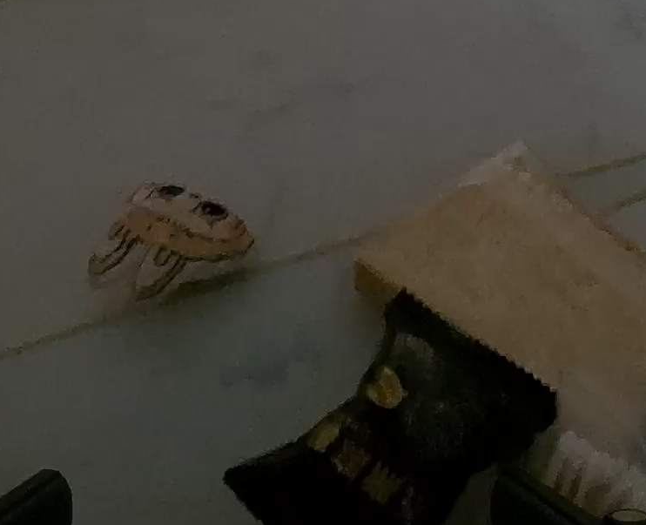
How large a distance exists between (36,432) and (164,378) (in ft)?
0.161

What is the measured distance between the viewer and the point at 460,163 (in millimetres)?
268

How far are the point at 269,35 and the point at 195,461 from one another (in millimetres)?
231

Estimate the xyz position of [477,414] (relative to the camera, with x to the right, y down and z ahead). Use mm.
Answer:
(39, 37, 156)

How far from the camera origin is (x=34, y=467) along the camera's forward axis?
0.193 m

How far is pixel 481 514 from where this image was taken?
0.485ft

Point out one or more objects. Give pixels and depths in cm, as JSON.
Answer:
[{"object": "black packet", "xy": [393, 462], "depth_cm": 14.9}]

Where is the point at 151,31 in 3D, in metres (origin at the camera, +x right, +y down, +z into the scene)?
(-0.095, -0.133, 0.347)

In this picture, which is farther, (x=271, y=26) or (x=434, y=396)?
(x=271, y=26)

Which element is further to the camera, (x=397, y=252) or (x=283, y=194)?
(x=283, y=194)

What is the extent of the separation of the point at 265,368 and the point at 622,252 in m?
0.126

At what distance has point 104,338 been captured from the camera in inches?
8.77

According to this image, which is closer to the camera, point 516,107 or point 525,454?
point 525,454

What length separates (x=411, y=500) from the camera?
0.479ft

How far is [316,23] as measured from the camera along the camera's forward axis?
0.339m

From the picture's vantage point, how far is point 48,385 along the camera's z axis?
21.2 cm

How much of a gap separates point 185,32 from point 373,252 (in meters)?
0.206

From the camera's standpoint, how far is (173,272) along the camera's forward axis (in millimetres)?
210
